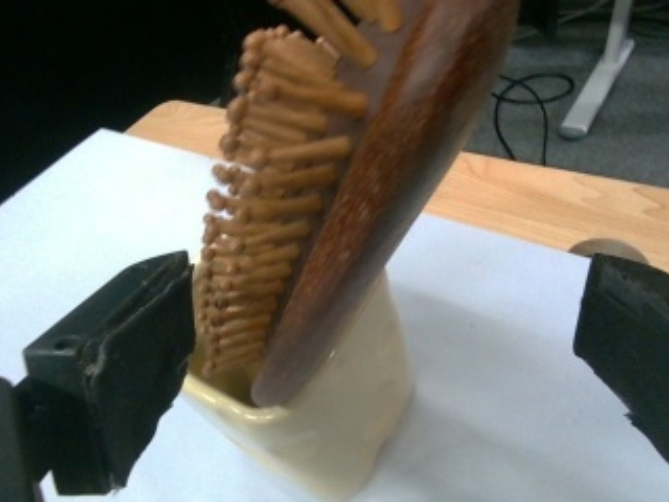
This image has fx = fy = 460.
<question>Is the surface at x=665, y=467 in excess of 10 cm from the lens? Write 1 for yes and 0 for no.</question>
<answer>1</answer>
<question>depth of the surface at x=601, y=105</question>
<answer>It's 127.8 cm away.</answer>
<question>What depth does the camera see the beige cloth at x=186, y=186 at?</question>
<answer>The camera can't see the beige cloth from here.</answer>
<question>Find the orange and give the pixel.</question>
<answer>This image doesn't seem to have an orange in it.</answer>
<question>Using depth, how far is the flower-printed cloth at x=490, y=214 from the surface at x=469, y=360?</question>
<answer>There isn't a flower-printed cloth in this view.</answer>
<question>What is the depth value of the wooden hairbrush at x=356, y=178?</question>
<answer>Somewhere near 7.4 cm.</answer>
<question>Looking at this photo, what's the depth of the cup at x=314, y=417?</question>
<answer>Approximately 15.5 cm.</answer>
